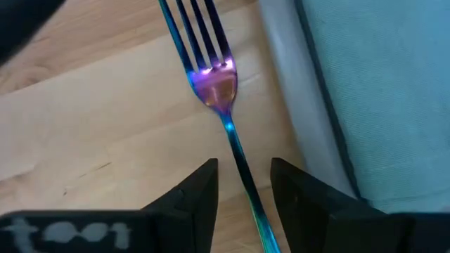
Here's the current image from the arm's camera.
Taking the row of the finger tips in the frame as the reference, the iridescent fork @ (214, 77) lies above it.
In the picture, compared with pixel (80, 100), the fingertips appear lower.
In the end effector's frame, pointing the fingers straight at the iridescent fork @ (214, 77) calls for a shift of 2 cm to the left and 4 cm up.
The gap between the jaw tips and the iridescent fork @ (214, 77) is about 5 cm.
